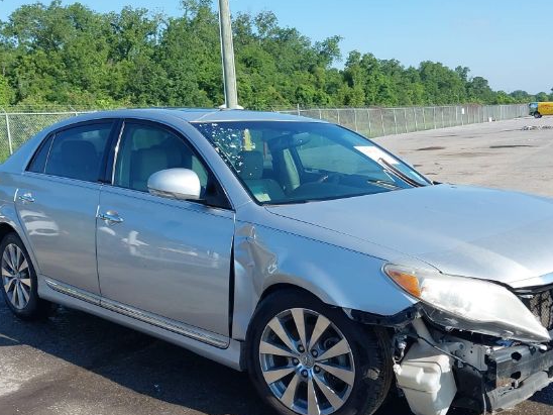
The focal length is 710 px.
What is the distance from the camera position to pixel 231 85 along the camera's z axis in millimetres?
15619

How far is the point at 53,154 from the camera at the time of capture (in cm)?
558

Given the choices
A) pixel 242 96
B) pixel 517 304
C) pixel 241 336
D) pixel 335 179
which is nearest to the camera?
pixel 517 304

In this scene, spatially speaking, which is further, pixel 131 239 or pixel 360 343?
pixel 131 239

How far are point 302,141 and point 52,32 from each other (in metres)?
57.9

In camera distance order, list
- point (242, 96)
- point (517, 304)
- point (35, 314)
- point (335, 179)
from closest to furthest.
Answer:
point (517, 304), point (335, 179), point (35, 314), point (242, 96)

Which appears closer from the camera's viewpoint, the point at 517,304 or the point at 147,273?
the point at 517,304

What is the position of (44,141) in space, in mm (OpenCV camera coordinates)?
(-1859, -525, 5767)

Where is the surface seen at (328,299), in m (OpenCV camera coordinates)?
(0.25, 0.44, 3.37)

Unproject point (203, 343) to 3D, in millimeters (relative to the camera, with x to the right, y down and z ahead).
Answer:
(-425, 791, 4117)

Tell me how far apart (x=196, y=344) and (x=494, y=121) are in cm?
7837

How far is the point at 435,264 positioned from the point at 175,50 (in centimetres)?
4992

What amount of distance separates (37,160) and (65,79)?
44249mm

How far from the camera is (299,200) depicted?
13.6 ft

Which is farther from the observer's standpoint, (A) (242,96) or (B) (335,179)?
(A) (242,96)

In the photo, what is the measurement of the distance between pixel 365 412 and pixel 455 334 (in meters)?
0.59

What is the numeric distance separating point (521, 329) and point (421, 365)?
1.54ft

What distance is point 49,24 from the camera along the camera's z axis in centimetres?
5866

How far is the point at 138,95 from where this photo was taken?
49.5m

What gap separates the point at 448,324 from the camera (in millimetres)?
3126

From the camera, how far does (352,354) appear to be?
132 inches

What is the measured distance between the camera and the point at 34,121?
904 inches

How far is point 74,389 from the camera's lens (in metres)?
4.48
